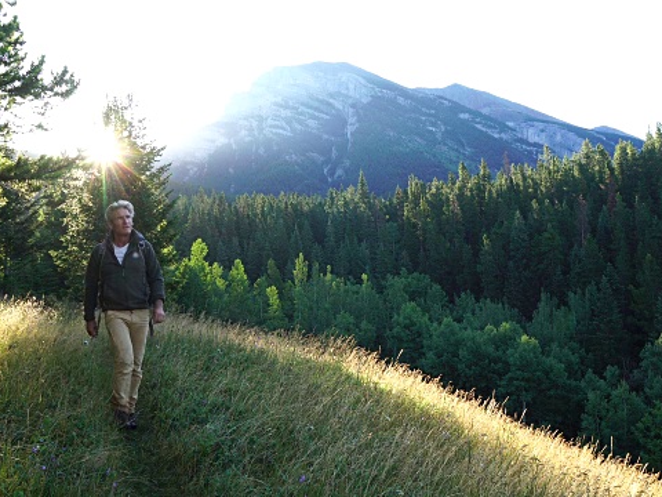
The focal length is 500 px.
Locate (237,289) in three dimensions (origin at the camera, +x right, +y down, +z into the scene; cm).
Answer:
(-1055, 464, 5743)

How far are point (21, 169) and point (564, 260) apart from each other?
7576 cm

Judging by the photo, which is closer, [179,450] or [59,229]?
[179,450]

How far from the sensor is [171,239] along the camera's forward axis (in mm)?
24110

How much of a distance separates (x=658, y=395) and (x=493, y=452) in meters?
43.6

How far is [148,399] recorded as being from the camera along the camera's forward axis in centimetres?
623

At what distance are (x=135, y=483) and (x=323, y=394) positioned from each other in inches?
101

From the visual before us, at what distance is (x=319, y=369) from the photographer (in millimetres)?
7724

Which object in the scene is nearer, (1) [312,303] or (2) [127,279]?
(2) [127,279]

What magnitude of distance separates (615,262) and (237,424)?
7471 centimetres

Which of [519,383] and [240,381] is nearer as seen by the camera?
[240,381]

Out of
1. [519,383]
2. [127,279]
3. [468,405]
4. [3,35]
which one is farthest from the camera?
[519,383]

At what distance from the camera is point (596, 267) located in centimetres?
6767

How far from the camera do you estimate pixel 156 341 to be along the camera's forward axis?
27.9 ft

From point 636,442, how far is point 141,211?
38113 mm

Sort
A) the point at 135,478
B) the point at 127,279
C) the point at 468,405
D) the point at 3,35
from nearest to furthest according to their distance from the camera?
1. the point at 135,478
2. the point at 127,279
3. the point at 468,405
4. the point at 3,35

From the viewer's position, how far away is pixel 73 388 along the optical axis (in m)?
5.81

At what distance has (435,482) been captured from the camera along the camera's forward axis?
14.4 feet

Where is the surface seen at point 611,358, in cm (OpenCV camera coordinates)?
(3266, 1275, 5624)

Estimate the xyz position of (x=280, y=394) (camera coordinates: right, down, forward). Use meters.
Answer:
(-0.63, 1.84, 6.34)

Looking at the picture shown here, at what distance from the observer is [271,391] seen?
6378 mm

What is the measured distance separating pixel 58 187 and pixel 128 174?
28.2 feet

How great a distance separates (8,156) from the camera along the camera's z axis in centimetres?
1216
